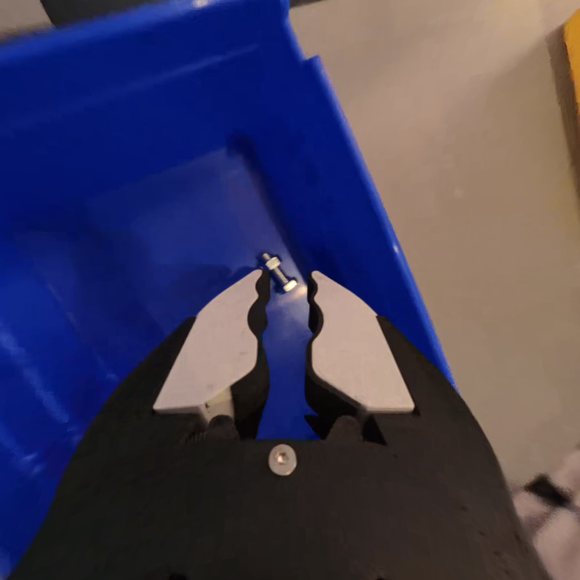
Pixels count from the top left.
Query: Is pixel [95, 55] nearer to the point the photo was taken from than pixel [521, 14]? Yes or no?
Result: yes
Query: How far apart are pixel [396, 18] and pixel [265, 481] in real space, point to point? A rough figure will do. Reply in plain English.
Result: Close to 36 cm.
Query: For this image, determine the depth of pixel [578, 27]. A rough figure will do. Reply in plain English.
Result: Looks like 26 cm.
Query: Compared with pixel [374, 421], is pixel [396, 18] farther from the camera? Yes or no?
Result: yes
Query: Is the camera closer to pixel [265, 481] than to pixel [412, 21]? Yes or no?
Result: yes
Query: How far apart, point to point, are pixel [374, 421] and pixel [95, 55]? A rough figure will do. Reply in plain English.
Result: About 17 cm, straight-line.
